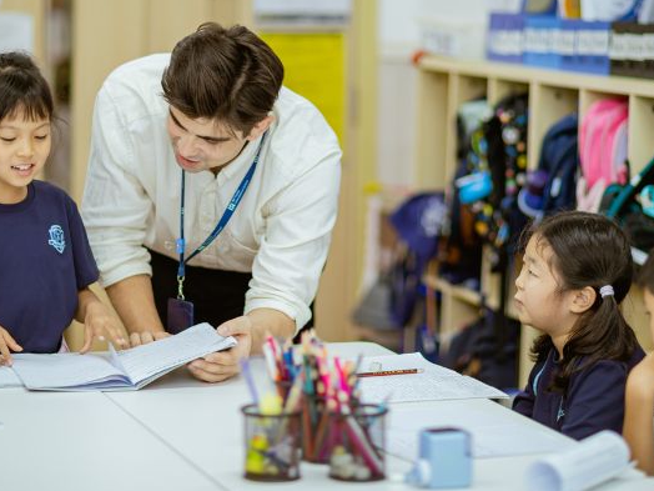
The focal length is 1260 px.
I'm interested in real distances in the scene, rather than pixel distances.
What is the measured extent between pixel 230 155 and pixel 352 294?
2.69 meters

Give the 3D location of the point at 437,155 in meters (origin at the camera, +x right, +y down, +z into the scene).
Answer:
(0.42, -0.34, 4.74)

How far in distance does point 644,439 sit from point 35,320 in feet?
3.93

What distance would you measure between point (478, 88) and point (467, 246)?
570 millimetres

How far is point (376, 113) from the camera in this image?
5.10 metres

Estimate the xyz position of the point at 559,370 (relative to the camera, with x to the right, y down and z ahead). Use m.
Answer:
(0.43, 0.23, 2.31)

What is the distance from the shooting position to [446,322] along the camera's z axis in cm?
461

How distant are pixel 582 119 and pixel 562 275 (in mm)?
1371

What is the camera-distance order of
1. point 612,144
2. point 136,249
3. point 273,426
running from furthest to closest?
1. point 612,144
2. point 136,249
3. point 273,426

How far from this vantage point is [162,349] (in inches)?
93.7

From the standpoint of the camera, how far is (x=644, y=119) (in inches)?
134

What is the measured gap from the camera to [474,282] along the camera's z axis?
174 inches

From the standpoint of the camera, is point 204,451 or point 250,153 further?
point 250,153

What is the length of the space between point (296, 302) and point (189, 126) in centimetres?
45

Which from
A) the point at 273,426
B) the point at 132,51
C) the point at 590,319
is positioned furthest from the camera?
the point at 132,51

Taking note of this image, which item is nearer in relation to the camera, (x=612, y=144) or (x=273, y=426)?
(x=273, y=426)

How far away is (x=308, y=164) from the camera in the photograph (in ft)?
8.66

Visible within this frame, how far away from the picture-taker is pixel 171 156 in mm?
2670

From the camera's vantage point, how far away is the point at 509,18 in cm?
426

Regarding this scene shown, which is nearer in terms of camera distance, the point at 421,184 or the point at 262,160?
the point at 262,160

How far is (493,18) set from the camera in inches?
173

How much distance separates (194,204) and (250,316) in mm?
320

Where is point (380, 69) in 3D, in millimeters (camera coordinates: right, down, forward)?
(215, -713, 5105)
